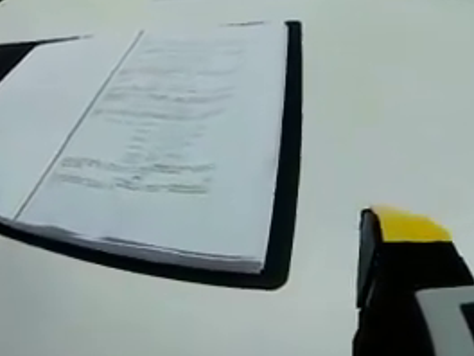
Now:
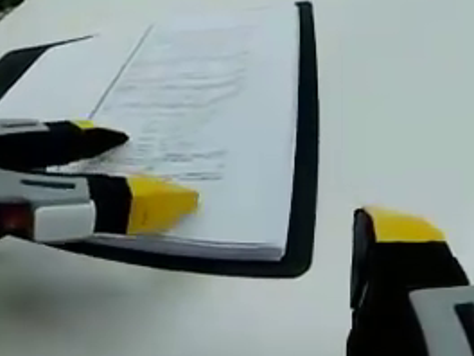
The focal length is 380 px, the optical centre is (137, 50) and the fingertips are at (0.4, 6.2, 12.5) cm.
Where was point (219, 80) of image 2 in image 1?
[208, 94]
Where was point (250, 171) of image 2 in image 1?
[235, 186]
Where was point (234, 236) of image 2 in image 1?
[217, 248]
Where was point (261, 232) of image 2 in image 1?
[242, 246]
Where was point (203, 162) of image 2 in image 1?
[190, 175]
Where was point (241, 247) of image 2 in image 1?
[224, 259]
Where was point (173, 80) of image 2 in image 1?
[162, 90]
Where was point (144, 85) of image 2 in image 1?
[133, 93]
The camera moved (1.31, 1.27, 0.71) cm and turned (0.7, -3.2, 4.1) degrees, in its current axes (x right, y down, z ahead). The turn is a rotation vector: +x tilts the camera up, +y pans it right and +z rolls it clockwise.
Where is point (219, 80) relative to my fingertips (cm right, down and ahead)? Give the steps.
In image 1: (208, 94)
Lens distortion: too large to triangulate
Depth by eye ≈ 32.5 cm
Right of the camera ≈ 7.2 cm
Down from the camera ≈ 2.6 cm
From the fingertips = (right, down, depth) - fingertips = (7.2, 2.6, 32.5) - (0.4, 6.2, 12.5) = (6.8, -3.6, 20.0) cm
Between the fingers? no
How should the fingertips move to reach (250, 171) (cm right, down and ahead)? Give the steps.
In image 1: (235, 186)
Lens distortion: noticeable, but triangulation still works here
Without the rotation = (235, 186) rotated by (-0.7, 3.2, -4.1) degrees = (268, 185)
Parallax in x = 268 - 250 = 18 px
Pixels from centre = 268 - 137 = 131 px
Depth = (focal length * move right - pixels from centre * move ahead) / parallax = (380 * 1.31 - 131 * 0.71) / 18 = (497.8 - 93.01) / 18 = 404.79 / 18 = 22.5 cm
Right of the camera ≈ 7.2 cm
Down from the camera ≈ 7.7 cm
From the fingertips = (right, down, depth) - fingertips = (7.2, 7.7, 22.5) - (0.4, 6.2, 12.5) = (6.8, 1.5, 10.0) cm
Between the fingers? no
